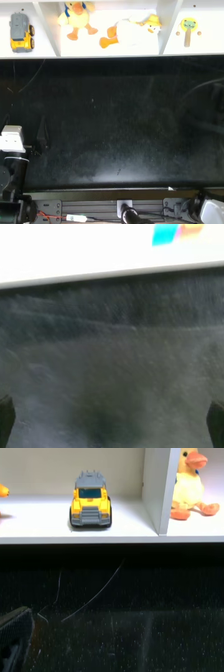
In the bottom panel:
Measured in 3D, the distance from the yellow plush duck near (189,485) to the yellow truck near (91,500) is 173 millimetres.
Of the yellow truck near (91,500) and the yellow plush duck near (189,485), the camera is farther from the yellow plush duck.
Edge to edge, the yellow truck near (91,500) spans 52 millimetres.
